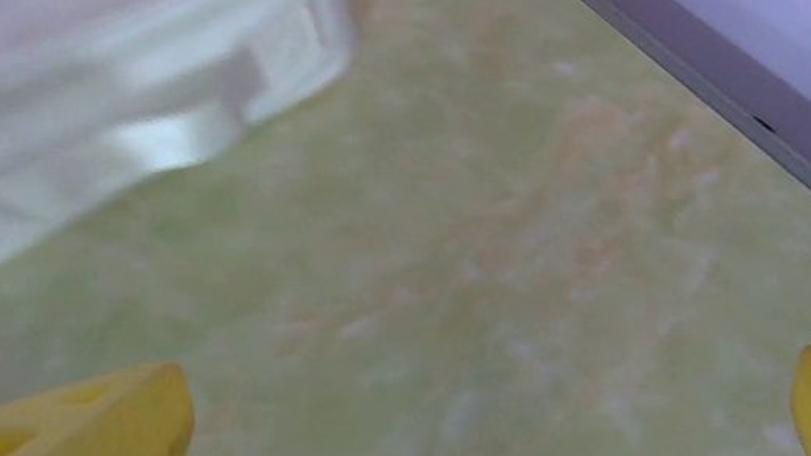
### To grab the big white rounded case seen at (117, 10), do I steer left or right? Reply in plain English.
I'm going with left.

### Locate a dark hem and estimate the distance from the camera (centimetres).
There isn't a dark hem in this view.

